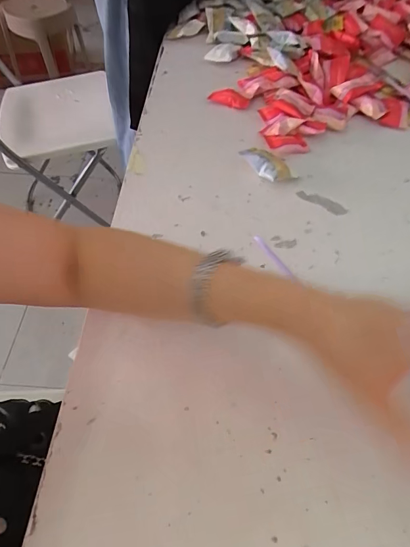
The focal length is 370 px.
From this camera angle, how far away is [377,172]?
51.1 centimetres

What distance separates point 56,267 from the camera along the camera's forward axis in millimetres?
287

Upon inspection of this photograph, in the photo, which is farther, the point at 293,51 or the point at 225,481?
the point at 293,51

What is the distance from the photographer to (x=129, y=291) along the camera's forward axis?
0.304m

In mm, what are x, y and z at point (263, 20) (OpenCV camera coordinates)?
(102, -442, 670)

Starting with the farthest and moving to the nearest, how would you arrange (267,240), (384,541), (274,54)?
(274,54)
(267,240)
(384,541)

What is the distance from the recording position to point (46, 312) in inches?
48.89

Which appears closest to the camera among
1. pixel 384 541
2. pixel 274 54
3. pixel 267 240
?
pixel 384 541

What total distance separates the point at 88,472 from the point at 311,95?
1.907ft

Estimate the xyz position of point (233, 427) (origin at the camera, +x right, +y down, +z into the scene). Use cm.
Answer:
(2.4, 13.2, 31.1)

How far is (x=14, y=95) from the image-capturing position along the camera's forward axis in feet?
3.793

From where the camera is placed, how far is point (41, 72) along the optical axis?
5.923 feet

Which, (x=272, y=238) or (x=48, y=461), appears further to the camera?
(x=272, y=238)

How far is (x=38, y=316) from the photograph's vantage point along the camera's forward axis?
1.238 meters

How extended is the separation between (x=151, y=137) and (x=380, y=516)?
20.74 inches

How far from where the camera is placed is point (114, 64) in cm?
89.1

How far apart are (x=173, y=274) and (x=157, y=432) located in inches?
5.31

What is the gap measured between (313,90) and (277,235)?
28.3 cm

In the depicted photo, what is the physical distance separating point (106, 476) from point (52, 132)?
3.895 ft

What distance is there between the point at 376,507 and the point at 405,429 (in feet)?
0.226

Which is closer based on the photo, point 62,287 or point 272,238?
point 62,287

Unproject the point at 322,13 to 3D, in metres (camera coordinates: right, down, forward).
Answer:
(0.219, -0.481, 0.711)

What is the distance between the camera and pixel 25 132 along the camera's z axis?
4.037 feet
